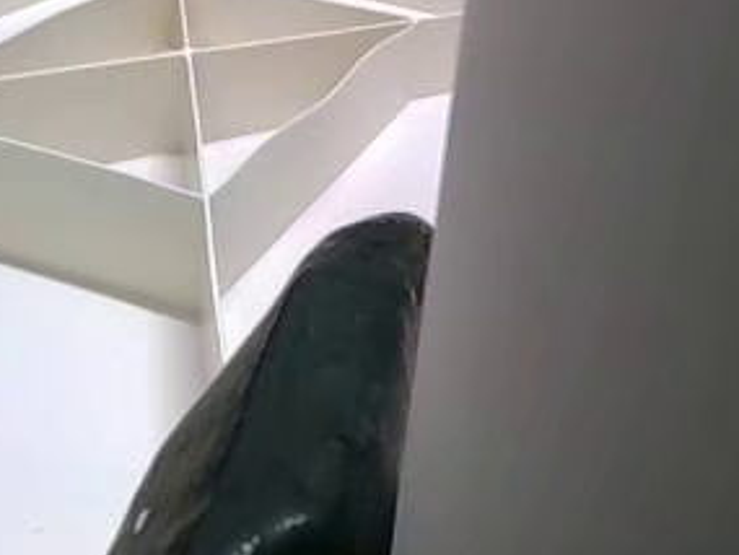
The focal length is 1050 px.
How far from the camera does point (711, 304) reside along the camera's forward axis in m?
0.056

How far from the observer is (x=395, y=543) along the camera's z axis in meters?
0.062

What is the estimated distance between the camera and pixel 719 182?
0.054 m

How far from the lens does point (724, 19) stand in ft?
0.166

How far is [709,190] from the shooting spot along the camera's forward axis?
0.177 ft

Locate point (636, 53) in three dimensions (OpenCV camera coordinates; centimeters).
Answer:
(1.4, -1.2, 5.4)

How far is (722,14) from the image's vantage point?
0.166ft

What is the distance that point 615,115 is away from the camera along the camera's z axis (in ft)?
0.183

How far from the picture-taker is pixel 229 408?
6.9 cm

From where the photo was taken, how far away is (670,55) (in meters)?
0.053

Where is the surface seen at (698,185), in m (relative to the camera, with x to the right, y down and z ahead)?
(0.018, -0.005, 0.054)

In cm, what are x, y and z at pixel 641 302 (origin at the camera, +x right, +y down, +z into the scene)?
(1.5, 0.1, 5.8)
